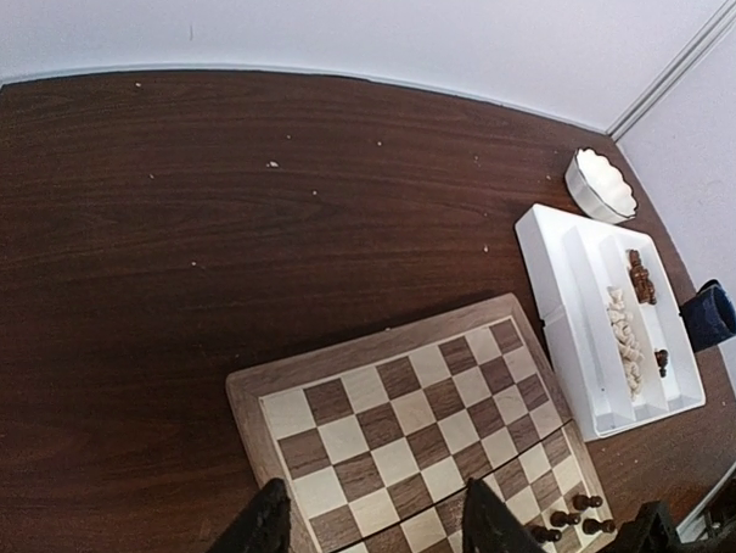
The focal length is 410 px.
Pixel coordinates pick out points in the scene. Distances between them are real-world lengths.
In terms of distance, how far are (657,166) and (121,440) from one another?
1009 mm

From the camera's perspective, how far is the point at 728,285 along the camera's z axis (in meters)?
0.582

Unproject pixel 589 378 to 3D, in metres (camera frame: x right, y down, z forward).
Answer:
(0.253, 0.115, 0.411)

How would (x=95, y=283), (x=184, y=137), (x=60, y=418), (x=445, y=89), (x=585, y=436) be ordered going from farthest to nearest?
(x=445, y=89), (x=184, y=137), (x=585, y=436), (x=95, y=283), (x=60, y=418)

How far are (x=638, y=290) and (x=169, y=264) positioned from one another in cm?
59.9

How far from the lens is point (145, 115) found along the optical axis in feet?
1.283

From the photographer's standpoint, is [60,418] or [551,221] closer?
[60,418]

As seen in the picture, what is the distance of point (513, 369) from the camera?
35.5cm

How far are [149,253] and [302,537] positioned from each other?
0.259 m

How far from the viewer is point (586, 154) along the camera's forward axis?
1.919ft

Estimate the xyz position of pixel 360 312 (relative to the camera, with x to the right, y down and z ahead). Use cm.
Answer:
(-0.6, 3.2, 36.3)

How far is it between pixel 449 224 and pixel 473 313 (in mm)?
122

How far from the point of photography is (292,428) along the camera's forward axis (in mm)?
272

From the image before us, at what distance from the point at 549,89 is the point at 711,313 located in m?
0.483

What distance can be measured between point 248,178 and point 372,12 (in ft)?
0.964

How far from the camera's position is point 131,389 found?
10.50 inches

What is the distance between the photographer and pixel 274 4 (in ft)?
1.403

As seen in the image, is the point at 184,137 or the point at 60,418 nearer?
the point at 60,418

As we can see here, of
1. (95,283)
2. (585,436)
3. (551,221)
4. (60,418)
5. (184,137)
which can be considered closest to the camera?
(60,418)

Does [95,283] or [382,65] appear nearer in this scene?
[95,283]

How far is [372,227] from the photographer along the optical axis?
41.4 cm

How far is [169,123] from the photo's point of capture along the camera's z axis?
0.396 m

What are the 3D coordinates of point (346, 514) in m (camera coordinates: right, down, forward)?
(-0.016, 0.165, 0.252)
